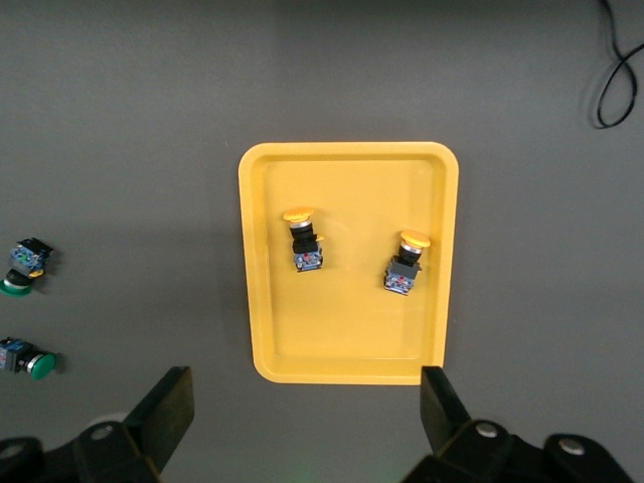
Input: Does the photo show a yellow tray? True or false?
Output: true
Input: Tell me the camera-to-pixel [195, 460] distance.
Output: 647 mm.
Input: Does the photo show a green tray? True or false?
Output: false
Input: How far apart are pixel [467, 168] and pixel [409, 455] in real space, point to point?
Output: Straight line: 456 mm.
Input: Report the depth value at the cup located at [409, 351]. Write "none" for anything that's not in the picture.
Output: none
